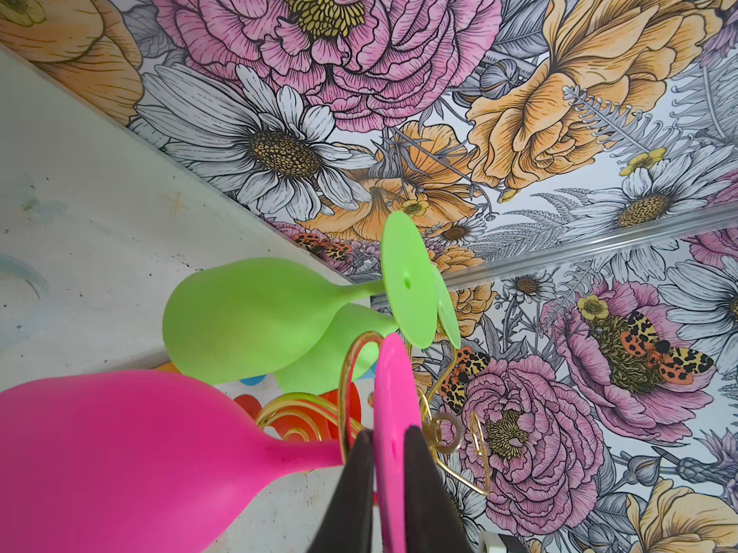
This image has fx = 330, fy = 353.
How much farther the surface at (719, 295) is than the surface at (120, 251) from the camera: 25.3 cm.
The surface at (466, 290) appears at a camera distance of 90.5 cm.
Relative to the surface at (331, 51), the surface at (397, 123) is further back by 8.9 cm.
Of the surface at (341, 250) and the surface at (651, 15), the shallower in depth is the surface at (651, 15).
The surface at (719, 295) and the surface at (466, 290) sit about 53.2 cm from each other.
